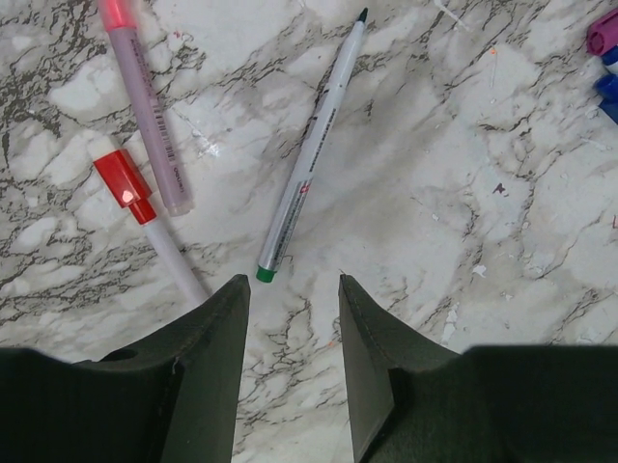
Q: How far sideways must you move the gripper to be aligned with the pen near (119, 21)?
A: 2.8 in to the left
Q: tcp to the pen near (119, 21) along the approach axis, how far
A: around 3.2 in
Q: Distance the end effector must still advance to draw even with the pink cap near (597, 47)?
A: around 4.2 in
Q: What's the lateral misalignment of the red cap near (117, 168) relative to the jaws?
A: 3.1 in to the left
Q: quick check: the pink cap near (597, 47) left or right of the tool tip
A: right
